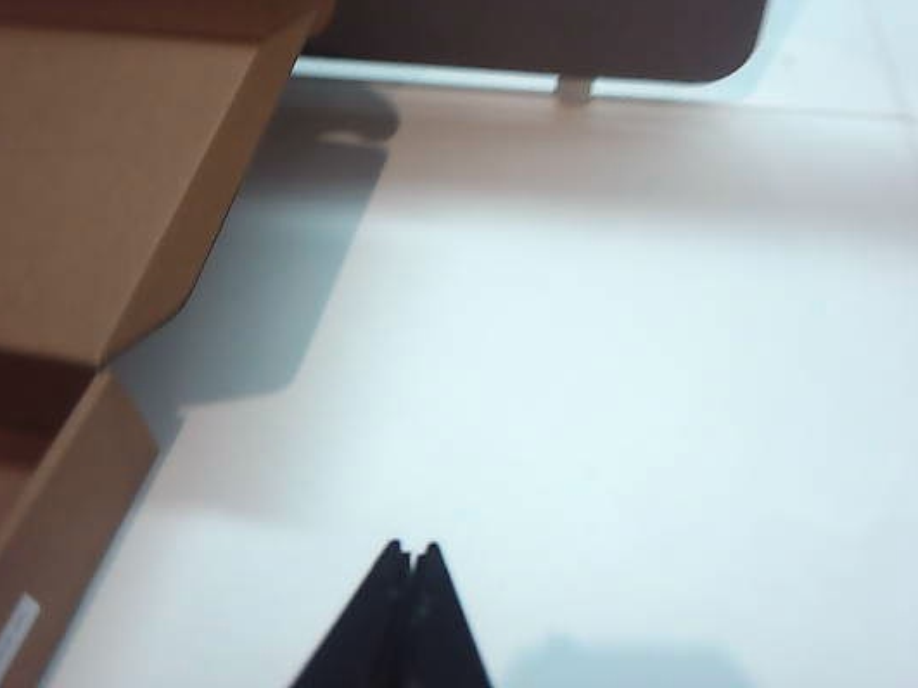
**Question:** Robot, is the box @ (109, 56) under 0.2 m from your finger tips? Reply YES or NO.
**Answer:** NO

